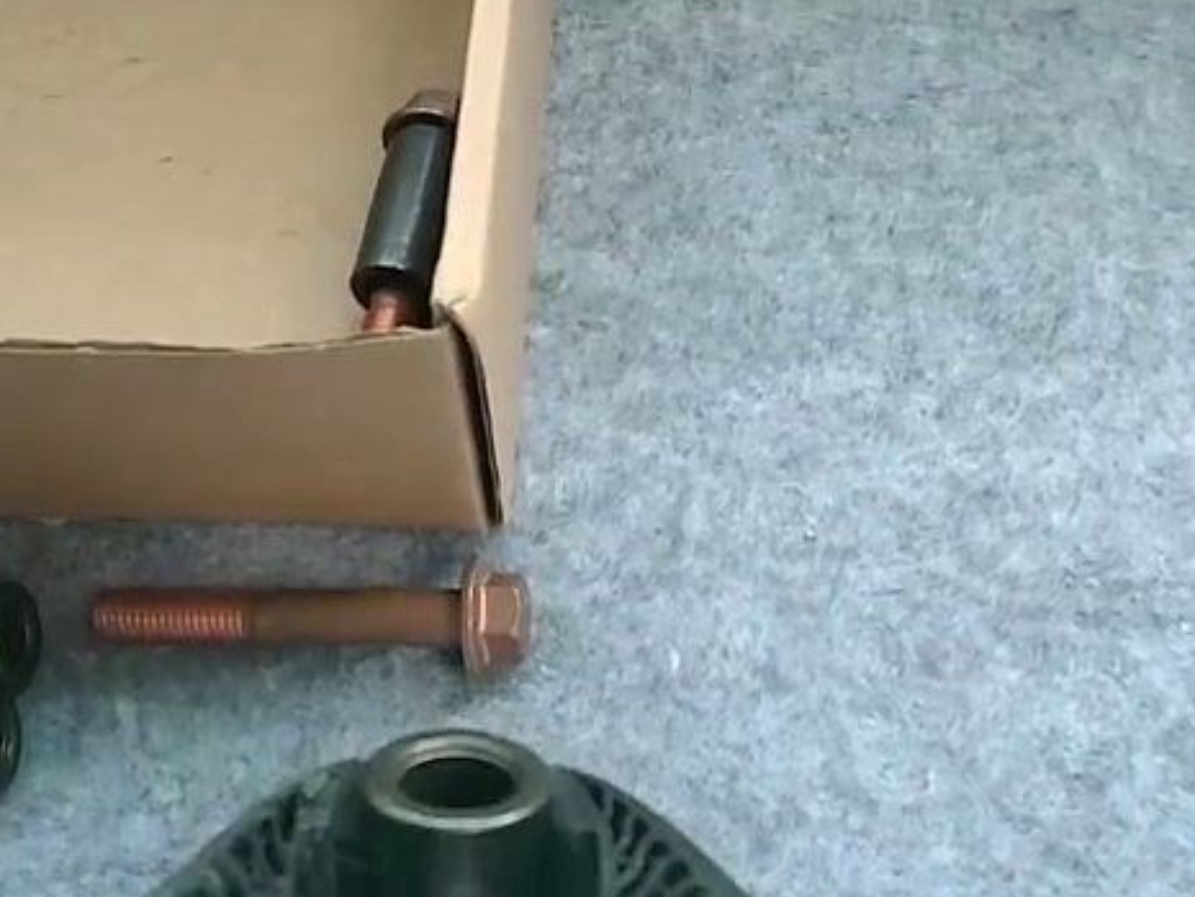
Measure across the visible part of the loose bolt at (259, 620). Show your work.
Physical span ≈ 7.5 cm
Edge pixels: (91, 620), (530, 620)
Span in the image = 530 - 91 = 439 px
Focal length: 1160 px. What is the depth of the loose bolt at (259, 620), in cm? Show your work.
Distance from the camera = focal length · physical span / span in the image = 1160 · 7.5 / 439 = 19.8 cm
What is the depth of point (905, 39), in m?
0.25
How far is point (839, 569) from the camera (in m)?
0.21
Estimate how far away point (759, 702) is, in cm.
19.8
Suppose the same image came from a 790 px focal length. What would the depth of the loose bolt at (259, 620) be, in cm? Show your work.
Distance from the camera = focal length · physical span / span in the image = 790 · 7.5 / 439 = 13.5 cm
